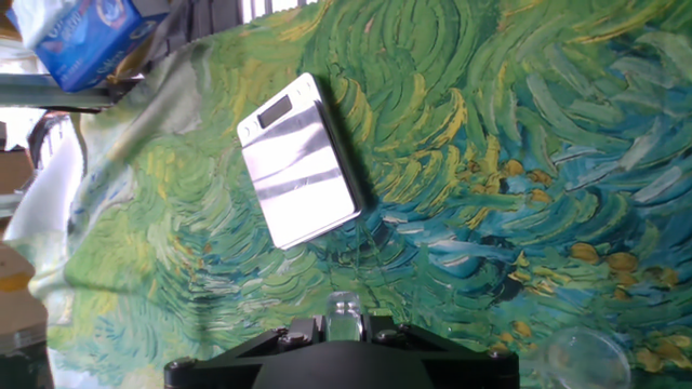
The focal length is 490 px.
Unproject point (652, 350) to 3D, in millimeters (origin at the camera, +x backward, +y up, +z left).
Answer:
(-283, -93, -175)

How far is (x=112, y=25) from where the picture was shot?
437mm

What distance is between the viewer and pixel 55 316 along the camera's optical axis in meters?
0.774

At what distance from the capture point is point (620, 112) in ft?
0.916

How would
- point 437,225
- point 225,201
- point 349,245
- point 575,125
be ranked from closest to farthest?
1. point 575,125
2. point 437,225
3. point 349,245
4. point 225,201

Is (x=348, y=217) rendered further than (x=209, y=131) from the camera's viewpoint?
No

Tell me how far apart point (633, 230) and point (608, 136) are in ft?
0.183

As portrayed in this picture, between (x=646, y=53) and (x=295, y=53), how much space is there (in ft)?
0.863

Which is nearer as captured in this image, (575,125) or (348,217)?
(575,125)

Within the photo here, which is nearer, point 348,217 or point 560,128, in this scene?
point 560,128

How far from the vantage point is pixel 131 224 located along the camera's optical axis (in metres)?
0.616

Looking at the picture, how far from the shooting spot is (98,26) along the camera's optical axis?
44.3 cm

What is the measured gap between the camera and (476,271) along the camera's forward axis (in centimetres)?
34.1

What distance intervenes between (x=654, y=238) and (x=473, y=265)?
111mm

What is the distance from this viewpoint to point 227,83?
1.576ft

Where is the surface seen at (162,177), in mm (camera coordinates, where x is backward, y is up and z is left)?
(-565, 14, 215)

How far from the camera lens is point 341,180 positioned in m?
0.388

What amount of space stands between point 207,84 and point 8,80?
184 millimetres

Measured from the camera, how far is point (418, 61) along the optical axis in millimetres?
353

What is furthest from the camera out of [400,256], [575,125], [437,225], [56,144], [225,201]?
[56,144]

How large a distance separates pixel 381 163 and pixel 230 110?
7.22 inches

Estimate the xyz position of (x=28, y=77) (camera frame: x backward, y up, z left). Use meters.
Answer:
(-0.485, 0.111, 0.317)

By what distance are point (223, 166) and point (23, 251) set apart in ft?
1.578
